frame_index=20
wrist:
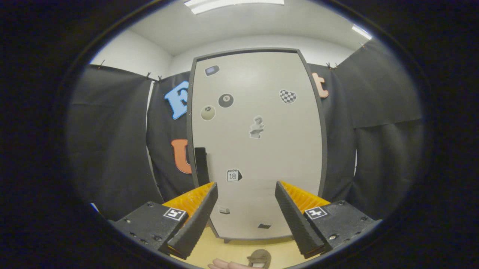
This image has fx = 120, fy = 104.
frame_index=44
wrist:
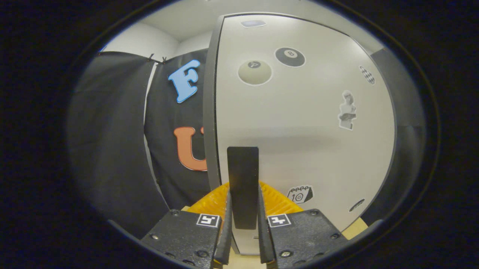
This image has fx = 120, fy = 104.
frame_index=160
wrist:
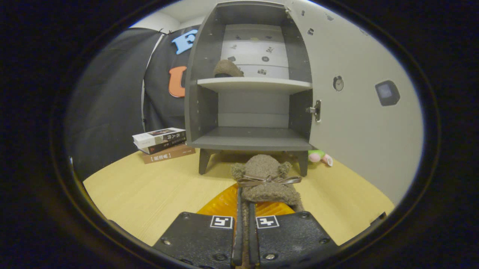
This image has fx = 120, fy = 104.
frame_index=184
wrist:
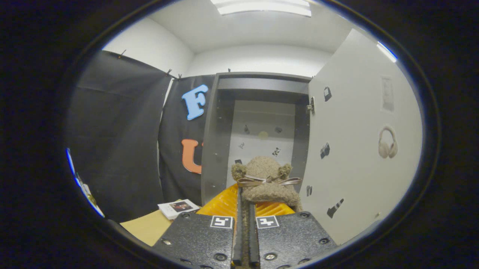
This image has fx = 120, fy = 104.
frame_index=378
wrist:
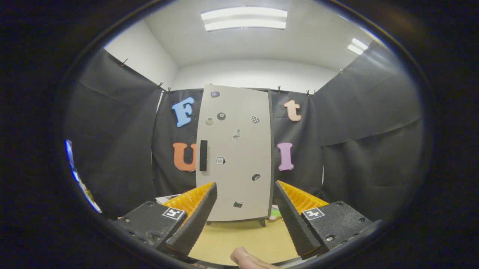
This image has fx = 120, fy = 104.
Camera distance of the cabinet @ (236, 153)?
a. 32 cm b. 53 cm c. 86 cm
b.

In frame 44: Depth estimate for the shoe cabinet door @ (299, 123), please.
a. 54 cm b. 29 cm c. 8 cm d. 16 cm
d.

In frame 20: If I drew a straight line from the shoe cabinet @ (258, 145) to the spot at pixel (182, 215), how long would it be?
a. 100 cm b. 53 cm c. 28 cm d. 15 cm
c.

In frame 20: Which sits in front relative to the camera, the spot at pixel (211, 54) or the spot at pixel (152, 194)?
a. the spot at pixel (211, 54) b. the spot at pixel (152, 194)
a.

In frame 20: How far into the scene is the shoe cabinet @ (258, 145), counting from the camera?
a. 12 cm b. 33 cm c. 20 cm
b.

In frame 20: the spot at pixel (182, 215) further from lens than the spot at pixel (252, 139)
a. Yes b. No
b.

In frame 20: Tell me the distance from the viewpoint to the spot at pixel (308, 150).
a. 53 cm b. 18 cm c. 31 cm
c.

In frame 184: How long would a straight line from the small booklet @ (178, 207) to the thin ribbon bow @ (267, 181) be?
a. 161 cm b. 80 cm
b.

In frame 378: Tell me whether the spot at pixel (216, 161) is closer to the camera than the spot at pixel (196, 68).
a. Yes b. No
a.

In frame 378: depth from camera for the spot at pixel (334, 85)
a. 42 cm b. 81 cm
b.

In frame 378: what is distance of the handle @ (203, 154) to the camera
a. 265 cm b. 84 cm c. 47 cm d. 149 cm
c.

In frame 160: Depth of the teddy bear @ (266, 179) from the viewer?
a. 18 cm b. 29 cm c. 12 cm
c.

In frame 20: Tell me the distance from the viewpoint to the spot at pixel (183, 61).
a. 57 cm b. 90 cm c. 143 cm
c.

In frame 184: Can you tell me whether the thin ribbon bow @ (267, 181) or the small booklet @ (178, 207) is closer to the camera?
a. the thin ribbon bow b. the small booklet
a.

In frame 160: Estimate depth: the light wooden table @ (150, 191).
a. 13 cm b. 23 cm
b.

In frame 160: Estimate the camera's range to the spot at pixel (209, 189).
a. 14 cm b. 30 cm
b.

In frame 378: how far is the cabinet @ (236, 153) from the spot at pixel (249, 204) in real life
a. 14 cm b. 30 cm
b.

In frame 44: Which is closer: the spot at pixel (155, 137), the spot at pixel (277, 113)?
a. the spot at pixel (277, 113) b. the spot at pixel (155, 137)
a.

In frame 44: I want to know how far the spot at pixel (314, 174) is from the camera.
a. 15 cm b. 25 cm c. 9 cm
a.

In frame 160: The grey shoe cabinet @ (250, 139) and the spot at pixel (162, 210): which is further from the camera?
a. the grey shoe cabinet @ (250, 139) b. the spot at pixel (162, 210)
a.

